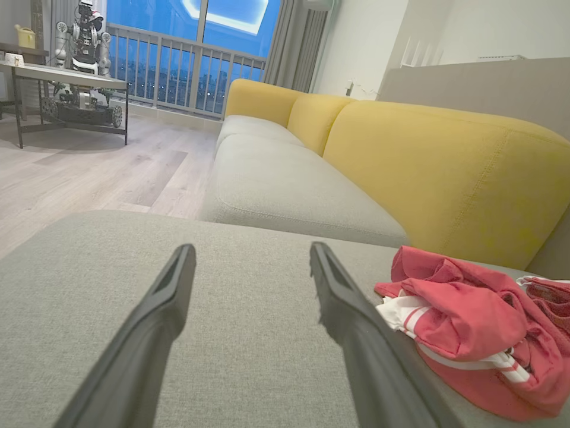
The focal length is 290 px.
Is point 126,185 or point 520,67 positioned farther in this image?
point 126,185

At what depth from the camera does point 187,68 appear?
10.060 ft

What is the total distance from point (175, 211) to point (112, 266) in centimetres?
97.3

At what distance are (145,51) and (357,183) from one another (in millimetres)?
3009

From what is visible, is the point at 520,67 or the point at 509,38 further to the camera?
the point at 509,38

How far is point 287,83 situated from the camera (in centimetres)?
313.6

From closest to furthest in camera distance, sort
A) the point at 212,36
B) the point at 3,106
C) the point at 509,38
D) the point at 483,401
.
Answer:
the point at 483,401, the point at 509,38, the point at 3,106, the point at 212,36

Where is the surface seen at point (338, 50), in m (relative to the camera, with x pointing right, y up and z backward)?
(0.448, 1.393, -2.483)

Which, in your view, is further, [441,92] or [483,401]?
[441,92]

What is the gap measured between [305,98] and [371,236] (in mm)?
1677

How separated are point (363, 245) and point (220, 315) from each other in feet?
1.090

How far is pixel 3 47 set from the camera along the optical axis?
1.746m

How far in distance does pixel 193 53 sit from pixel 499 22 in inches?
108.15

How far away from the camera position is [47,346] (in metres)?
0.222

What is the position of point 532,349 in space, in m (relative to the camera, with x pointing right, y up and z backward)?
(0.236, -0.129, -0.297)

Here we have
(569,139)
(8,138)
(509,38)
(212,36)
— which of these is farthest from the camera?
(212,36)

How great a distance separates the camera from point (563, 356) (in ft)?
0.957

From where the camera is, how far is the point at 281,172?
0.993 m

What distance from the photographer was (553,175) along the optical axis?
2.275 ft

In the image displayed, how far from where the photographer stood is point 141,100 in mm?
3122

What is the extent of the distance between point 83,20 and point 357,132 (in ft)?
7.182

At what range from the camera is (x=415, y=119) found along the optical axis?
3.147ft

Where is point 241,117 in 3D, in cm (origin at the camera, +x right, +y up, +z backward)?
(-33.9, 75.1, -222.8)
